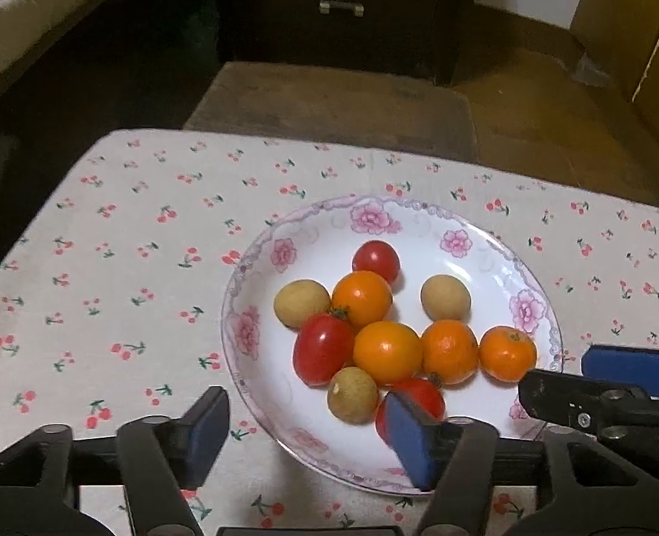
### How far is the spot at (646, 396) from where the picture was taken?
That's 11.4cm.

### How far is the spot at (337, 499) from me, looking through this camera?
It's about 20.3cm away.

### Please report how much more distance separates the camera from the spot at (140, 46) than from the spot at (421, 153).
It's 15.5cm deeper.

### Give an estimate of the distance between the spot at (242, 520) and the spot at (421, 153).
Looks like 32.9cm.

